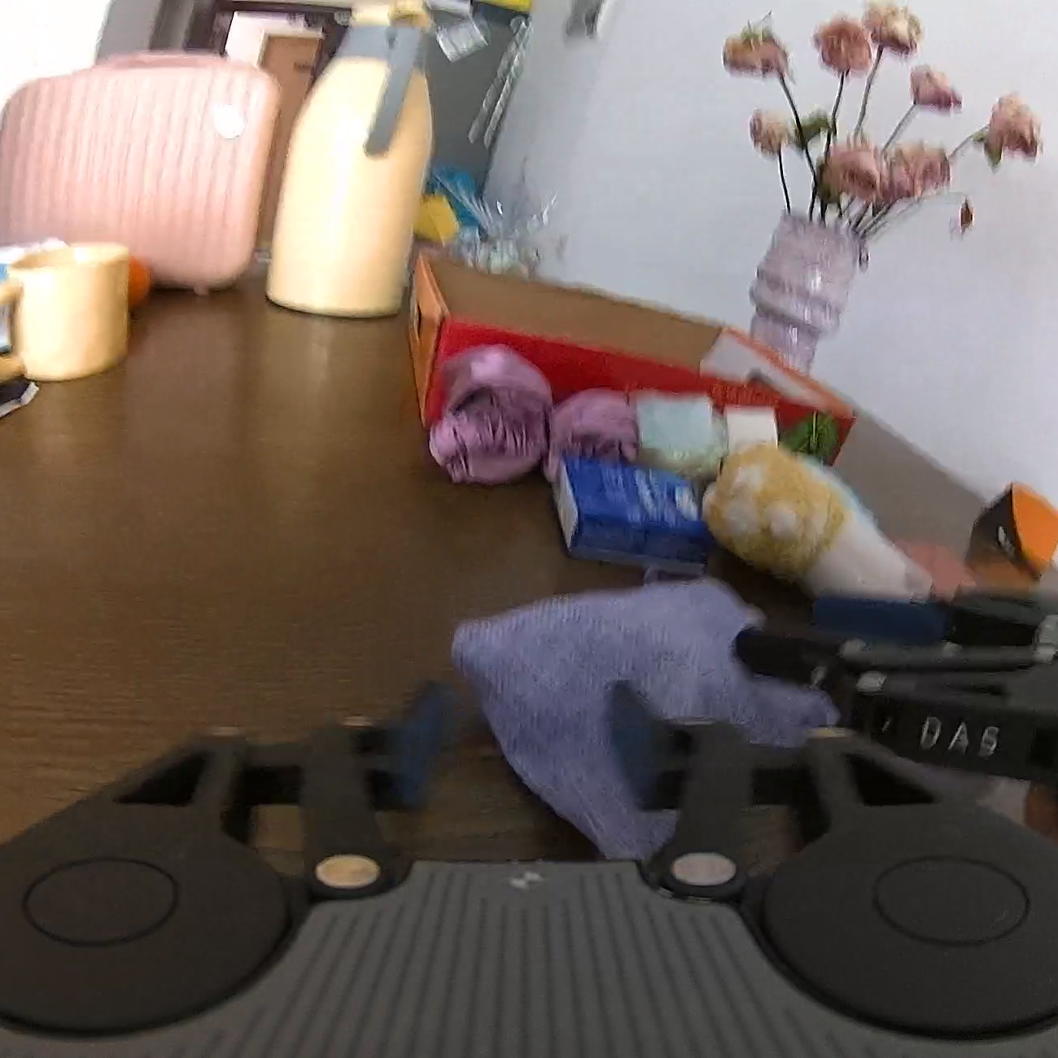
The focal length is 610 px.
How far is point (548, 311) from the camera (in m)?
0.557
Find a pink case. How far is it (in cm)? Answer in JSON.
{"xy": [146, 152], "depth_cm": 39.0}
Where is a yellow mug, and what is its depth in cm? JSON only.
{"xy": [64, 299], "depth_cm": 27.8}
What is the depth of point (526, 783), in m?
0.171
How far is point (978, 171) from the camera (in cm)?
58.7
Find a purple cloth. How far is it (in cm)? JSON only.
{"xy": [489, 435], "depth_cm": 30.3}
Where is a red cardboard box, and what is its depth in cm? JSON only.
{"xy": [652, 339], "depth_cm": 59.5}
